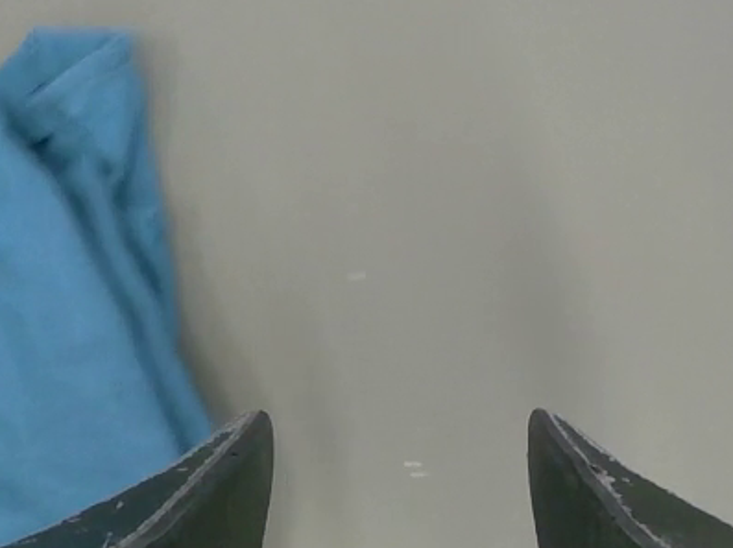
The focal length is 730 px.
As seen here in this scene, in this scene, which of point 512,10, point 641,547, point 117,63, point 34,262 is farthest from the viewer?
point 512,10

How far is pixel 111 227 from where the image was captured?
0.289m

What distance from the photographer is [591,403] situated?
0.306 metres

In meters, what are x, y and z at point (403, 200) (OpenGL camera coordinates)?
(0.017, 0.032, -0.325)

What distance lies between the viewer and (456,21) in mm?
345

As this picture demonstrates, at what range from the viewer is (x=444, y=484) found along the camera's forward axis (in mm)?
298

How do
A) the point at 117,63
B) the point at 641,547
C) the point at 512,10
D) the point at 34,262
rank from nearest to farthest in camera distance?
1. the point at 641,547
2. the point at 34,262
3. the point at 117,63
4. the point at 512,10

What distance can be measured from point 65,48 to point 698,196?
0.287 metres

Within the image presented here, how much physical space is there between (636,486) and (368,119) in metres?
0.257

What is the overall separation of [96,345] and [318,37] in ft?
0.559

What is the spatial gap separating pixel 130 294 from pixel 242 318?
49 millimetres

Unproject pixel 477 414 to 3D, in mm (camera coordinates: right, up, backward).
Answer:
(48, -60, -304)

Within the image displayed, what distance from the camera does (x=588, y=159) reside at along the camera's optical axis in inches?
13.04

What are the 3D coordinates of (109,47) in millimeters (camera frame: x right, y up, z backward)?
(-105, 93, -312)

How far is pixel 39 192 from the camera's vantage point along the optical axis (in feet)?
0.919

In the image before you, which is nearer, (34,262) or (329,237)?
(34,262)

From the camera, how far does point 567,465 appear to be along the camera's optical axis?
0.362 feet

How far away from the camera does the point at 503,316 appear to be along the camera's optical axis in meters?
0.314

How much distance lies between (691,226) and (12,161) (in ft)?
0.936

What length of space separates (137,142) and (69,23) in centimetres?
7.1

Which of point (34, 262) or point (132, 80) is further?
point (132, 80)

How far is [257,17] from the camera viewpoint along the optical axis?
1.127 ft
